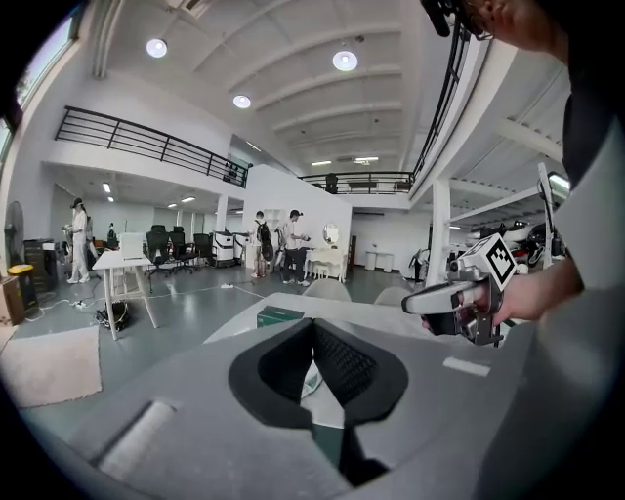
<question>Distance of pixel <294, 162> from the lens?
a. 50.33 meters b. 6.72 meters c. 13.14 meters d. 25.72 meters</question>
<answer>b</answer>
<question>Measure the straight-line distance from pixel <198, 284> to pixel <344, 165>.
a. 6.97 meters b. 3.37 meters</question>
<answer>a</answer>
<question>Which object has the greater depth, pixel <344, 165> or pixel <221, 308>?
a. pixel <221, 308> b. pixel <344, 165></question>
<answer>b</answer>
<question>camera to pixel <403, 279> distance pls
a. 4.29 meters b. 8.47 meters c. 1.10 meters d. 2.17 meters</question>
<answer>a</answer>
<question>At what distance from the camera does pixel <198, 284> appear?
a. 4.87 meters b. 2.64 meters</question>
<answer>b</answer>
<question>What distance separates pixel <307, 168> from the camera?
a. 3.86 meters b. 6.77 meters</question>
<answer>b</answer>
